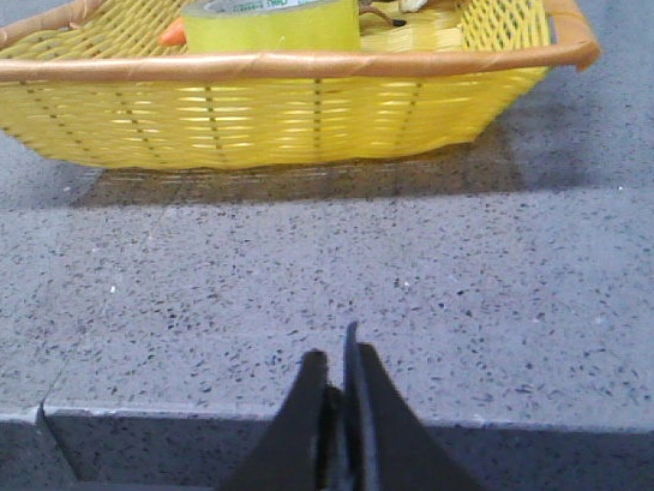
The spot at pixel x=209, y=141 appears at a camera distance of 27.6 cm.
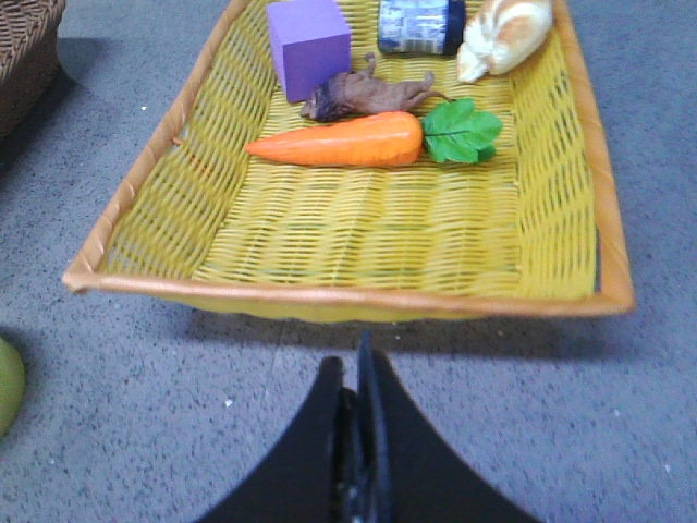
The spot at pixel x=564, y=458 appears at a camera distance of 28.4 cm.
